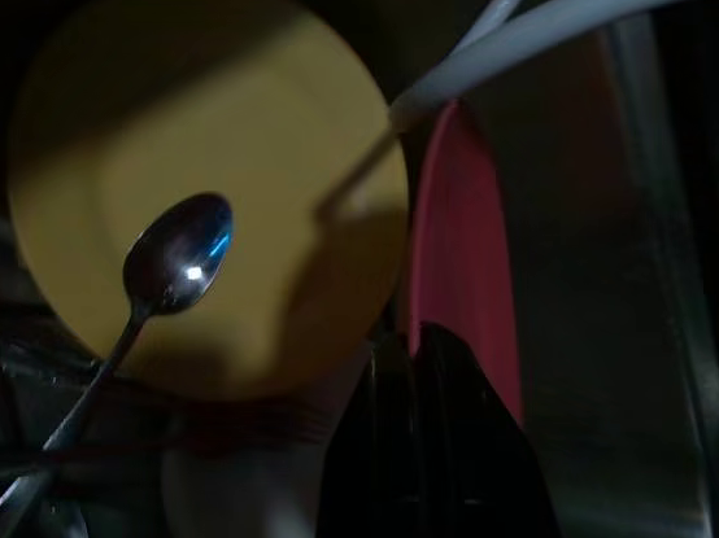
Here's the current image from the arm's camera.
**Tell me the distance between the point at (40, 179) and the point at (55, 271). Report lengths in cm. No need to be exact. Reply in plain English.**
approx 4 cm

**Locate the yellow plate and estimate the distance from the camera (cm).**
(201, 169), 24 cm

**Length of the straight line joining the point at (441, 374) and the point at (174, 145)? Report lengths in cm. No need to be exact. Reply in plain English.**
19 cm or so.

